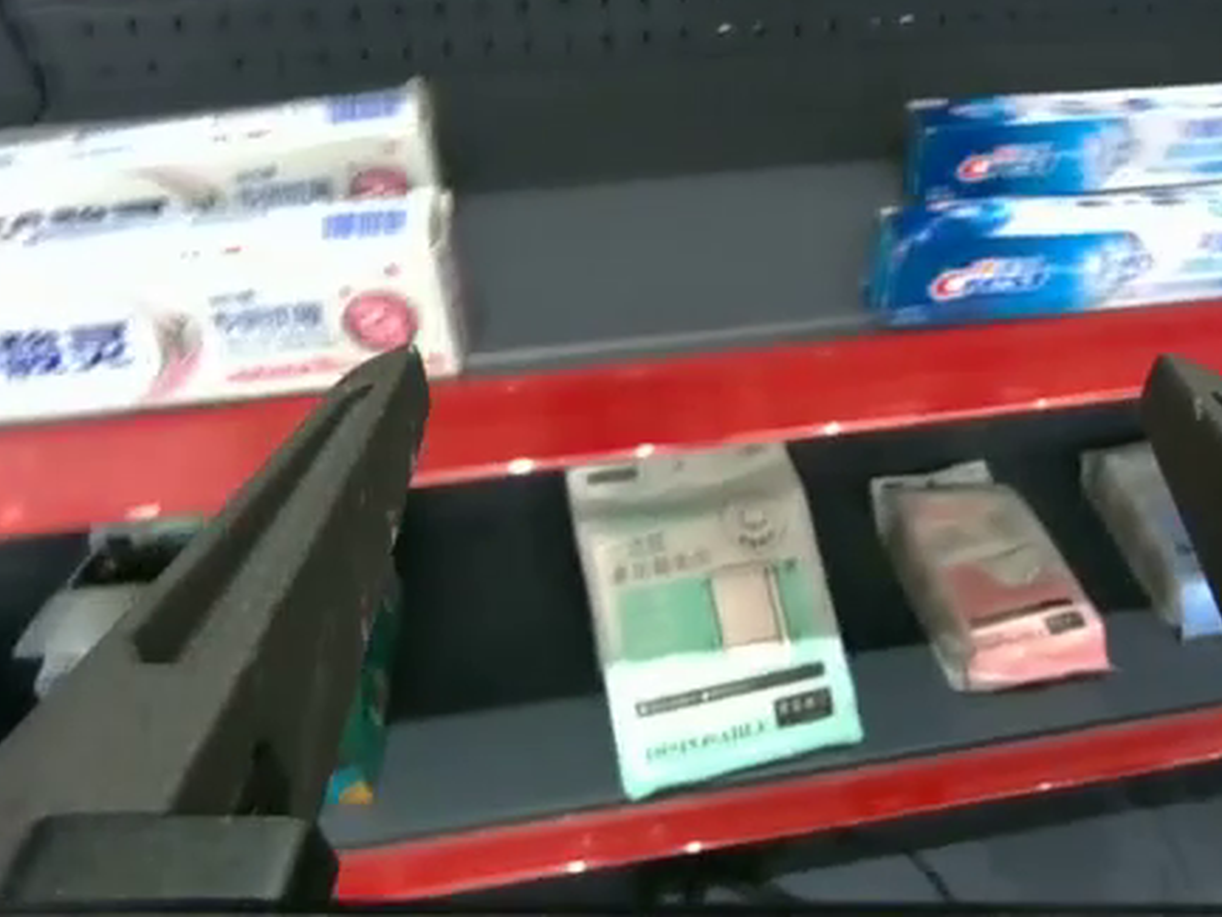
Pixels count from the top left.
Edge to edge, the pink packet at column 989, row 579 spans 4.9 inches.
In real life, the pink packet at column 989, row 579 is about 7.7 inches long.
